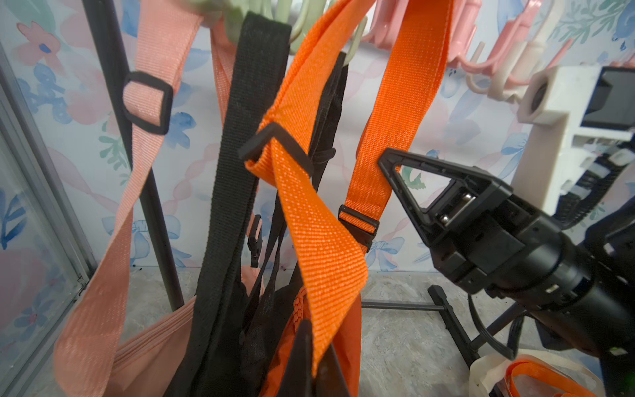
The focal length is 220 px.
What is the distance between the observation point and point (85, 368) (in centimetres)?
16.0

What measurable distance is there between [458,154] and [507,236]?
43.5cm

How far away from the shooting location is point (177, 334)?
288mm

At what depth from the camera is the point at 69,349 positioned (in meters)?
0.151

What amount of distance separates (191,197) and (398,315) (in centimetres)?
53.1

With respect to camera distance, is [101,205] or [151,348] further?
[101,205]

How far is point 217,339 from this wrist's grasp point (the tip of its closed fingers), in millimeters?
63

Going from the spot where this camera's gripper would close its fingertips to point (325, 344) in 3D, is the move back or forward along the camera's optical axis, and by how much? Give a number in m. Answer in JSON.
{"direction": "back", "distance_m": 0.024}

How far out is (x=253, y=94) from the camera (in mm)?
116

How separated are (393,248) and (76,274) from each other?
739 mm

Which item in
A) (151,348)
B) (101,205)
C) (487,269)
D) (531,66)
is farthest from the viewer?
(101,205)

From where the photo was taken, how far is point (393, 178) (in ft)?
0.627

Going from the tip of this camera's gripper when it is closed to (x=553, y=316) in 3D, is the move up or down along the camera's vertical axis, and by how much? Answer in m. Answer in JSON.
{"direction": "down", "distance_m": 0.023}

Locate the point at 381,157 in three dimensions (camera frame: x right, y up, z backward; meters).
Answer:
(0.059, 0.036, -0.192)

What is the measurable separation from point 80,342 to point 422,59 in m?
0.307

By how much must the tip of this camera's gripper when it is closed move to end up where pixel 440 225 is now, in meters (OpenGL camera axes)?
(0.099, 0.034, -0.076)

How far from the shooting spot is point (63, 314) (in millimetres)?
402

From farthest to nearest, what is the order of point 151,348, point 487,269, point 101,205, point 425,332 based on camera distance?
1. point 425,332
2. point 101,205
3. point 151,348
4. point 487,269

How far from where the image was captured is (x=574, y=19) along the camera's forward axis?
1.281 ft

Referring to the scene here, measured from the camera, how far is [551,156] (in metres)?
0.143

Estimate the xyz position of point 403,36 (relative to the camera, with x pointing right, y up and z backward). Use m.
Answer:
(0.066, 0.112, -0.160)

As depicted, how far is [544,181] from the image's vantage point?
14.5cm

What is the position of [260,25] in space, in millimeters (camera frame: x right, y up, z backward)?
(-27, 85, -114)

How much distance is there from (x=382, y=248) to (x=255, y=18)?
59.7 cm

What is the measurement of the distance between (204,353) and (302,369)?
0.279ft

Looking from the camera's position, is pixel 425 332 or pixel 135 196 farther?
pixel 425 332

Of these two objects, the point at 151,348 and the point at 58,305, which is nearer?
the point at 151,348
